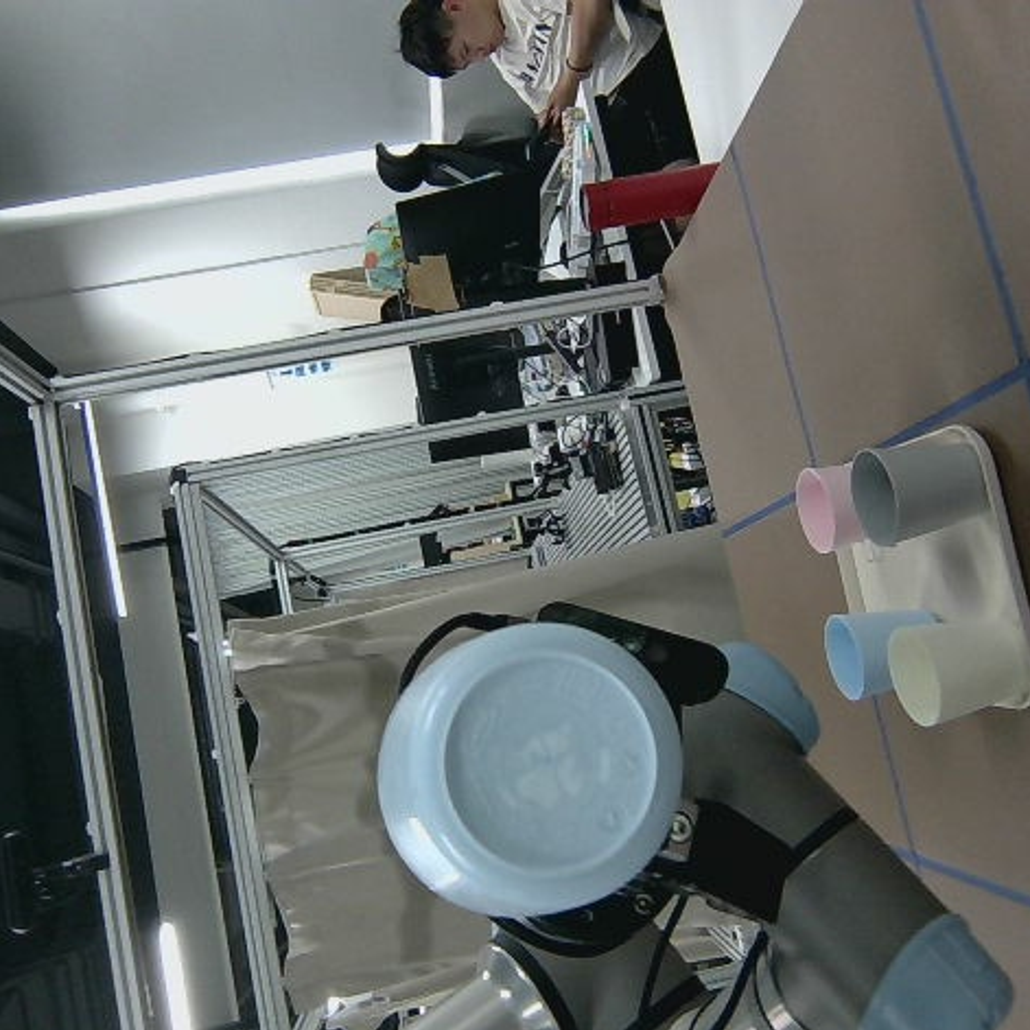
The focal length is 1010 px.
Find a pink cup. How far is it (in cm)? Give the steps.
Location: (832, 523)
Edge pixels: (819, 468), (836, 547)
Span in the image = sqrt((836 - 819)**2 + (547 - 468)**2) = 81 px
Actual span ~ 6.9 cm
Distance = focal length * actual span / span in the image = 1010 * 6.9 / 81 = 86.0 cm
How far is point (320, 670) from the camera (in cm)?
199.5
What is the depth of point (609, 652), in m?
0.419
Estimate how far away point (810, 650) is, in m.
1.208
